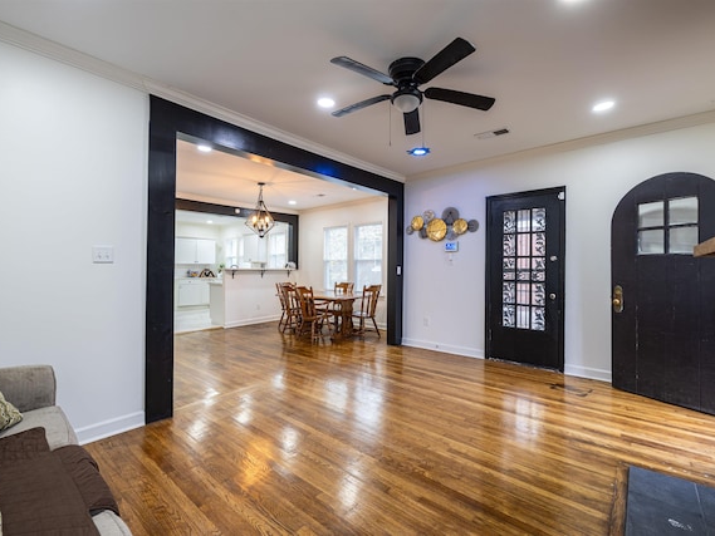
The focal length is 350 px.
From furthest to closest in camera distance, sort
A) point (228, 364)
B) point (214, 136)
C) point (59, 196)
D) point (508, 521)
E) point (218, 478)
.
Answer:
point (228, 364), point (214, 136), point (59, 196), point (218, 478), point (508, 521)

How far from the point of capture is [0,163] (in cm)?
217

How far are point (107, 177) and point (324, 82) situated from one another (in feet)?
5.71

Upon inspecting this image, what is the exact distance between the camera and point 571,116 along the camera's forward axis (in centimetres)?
328

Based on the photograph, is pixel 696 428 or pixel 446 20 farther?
pixel 696 428

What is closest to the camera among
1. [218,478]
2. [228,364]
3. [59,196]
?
[218,478]

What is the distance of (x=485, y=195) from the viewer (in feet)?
15.3

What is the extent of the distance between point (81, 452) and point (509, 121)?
12.9 ft

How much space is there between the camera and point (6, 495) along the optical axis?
1.09 meters

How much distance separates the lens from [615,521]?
5.36ft

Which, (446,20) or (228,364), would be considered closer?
(446,20)

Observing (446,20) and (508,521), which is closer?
(508,521)

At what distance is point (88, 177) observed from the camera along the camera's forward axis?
248 cm

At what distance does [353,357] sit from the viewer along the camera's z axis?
4.74m

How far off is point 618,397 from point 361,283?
4.92 m

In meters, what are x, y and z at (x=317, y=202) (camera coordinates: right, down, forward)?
(-0.88, -1.44, 7.82)

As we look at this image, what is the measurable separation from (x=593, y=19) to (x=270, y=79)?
84.4 inches

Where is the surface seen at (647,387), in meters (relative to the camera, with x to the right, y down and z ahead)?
(2.68, 1.10, 3.22)

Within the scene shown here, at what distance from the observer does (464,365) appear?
4.29 metres

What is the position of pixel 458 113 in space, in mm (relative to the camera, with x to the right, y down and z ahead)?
(927, -1423, 3237)

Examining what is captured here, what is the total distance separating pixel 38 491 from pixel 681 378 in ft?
14.0

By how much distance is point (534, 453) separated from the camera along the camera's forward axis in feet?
7.37

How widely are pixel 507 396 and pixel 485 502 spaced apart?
1649 millimetres
